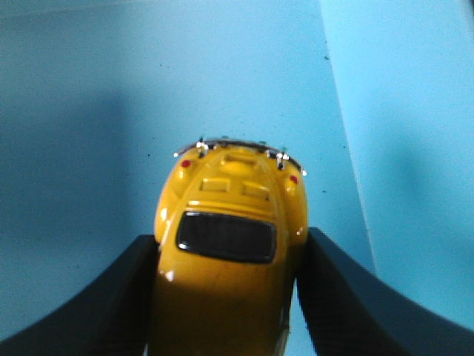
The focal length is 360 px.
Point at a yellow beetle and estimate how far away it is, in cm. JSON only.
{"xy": [226, 245], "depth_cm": 9.0}
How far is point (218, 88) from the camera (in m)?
0.223
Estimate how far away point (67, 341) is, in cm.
6.2
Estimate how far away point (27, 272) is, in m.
0.200
